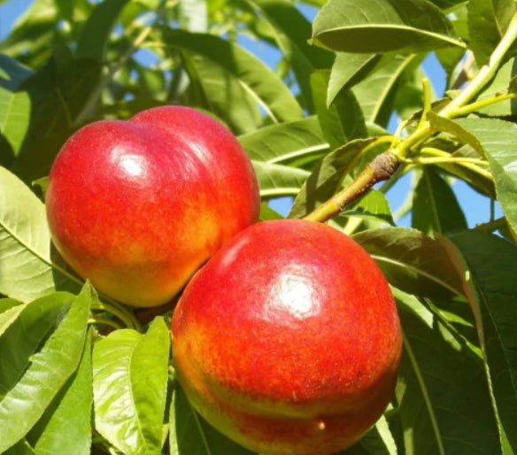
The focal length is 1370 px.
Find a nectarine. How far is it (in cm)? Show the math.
Position in the image: (289, 340)
Opposite edges: (267, 221), (308, 453)
Size in pixels = sqrt((308 - 267)**2 + (453 - 221)**2) = 236 px
Physical size ~ 6.5 cm
Distance from the camera = focal length * physical size / size in pixels = 1370 * 6.5 / 236 = 37.7 cm
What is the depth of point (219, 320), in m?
0.379
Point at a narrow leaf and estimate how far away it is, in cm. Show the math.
Position in the image: (242, 72)
Opposite edges: (167, 29), (302, 114)
Size in pixels = sqrt((302 - 167)**2 + (114 - 29)**2) = 160 px
Physical size ~ 7.0 cm
Distance from the camera = focal length * physical size / size in pixels = 1370 * 7.0 / 160 = 59.9 cm
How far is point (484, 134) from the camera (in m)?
0.397
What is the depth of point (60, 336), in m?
0.385
